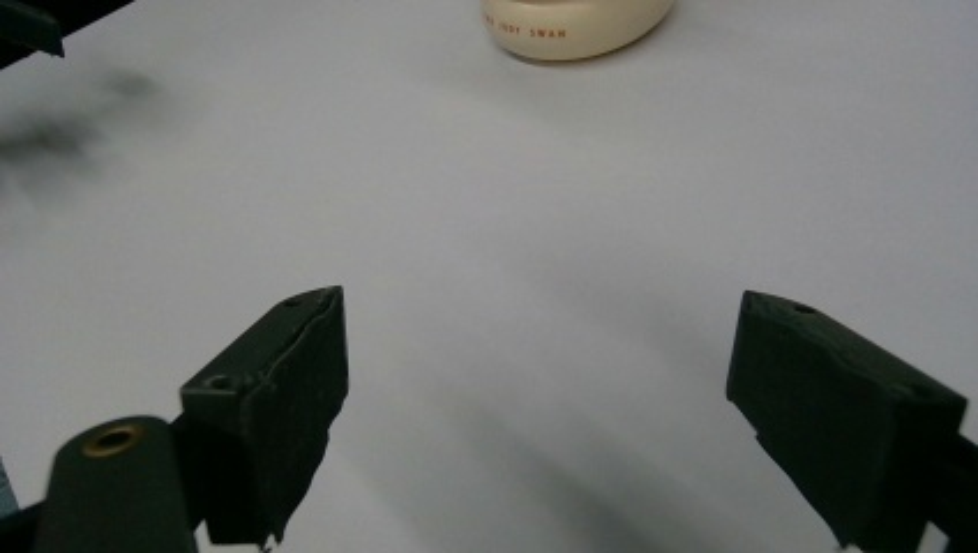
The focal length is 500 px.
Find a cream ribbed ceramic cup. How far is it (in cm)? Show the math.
Location: (547, 28)
Opposite edges: (487, 29), (649, 29)
Size in the image = 649 - 487 = 162 px
Real size ≈ 8.0 cm
Depth = focal length * real size / size in the image = 500 * 8.0 / 162 = 24.7 cm
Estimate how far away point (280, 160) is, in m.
0.27
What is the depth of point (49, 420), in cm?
19.4
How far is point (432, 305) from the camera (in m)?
0.18
